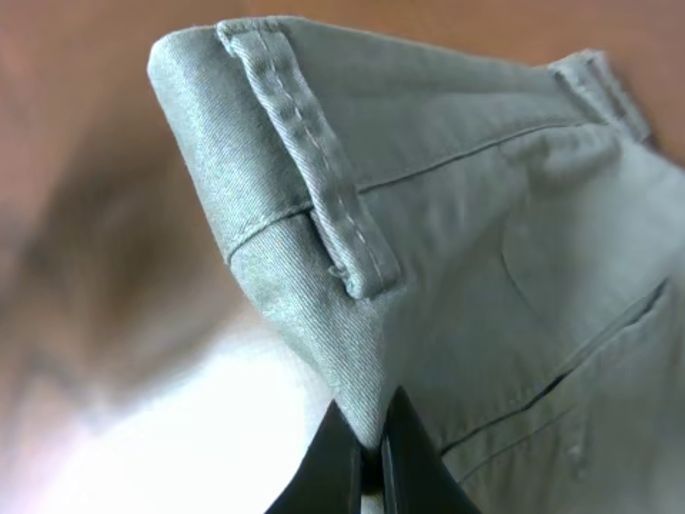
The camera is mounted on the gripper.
Looking at this photo, what's the depth of pixel 608,263?
about 0.222m

What's the distance to pixel 554,319 from the camera position?
about 0.221m

For this image, determine the depth of pixel 413,164.
about 0.178m

Compare the depth of pixel 403,457 and pixel 535,321. Which is farther?
pixel 535,321

Of pixel 221,296 and pixel 582,399, which has the smaller depth?
pixel 582,399

distance pixel 582,399 and pixel 413,164
about 0.139m

